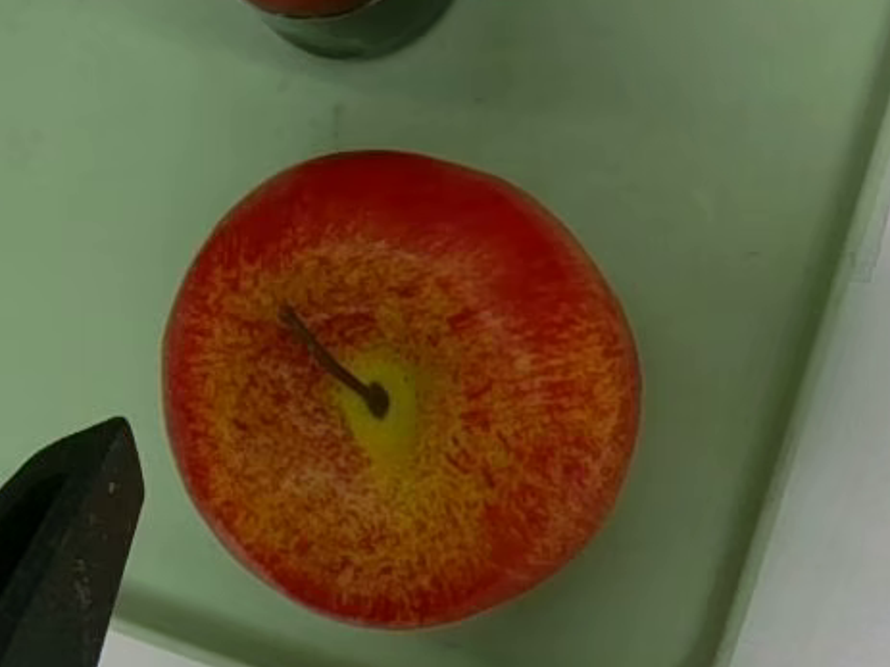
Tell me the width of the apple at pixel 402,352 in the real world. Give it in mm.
Just about 72 mm.

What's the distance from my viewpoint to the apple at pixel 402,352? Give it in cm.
I'd estimate 18.9 cm.

